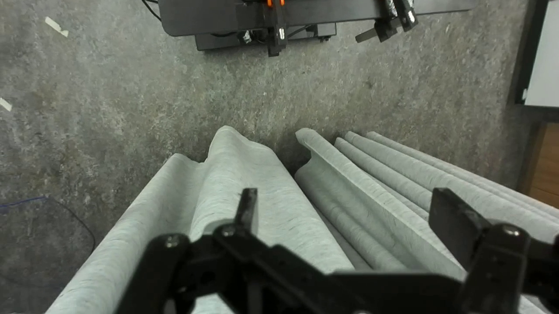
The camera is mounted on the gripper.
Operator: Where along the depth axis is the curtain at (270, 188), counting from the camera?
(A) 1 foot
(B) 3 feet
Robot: (B) 3 feet
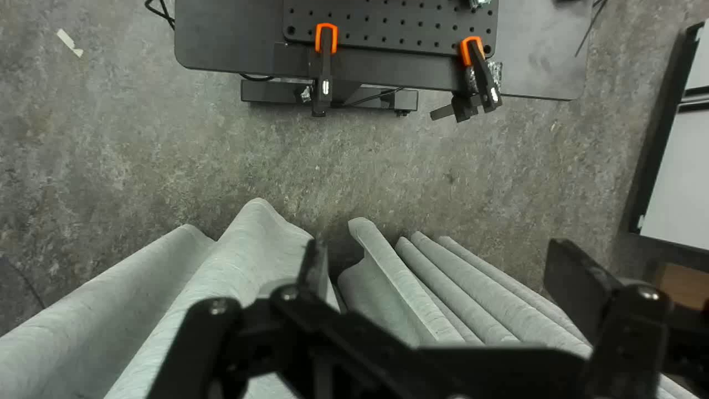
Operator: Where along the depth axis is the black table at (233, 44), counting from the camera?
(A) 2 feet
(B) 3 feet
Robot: (A) 2 feet
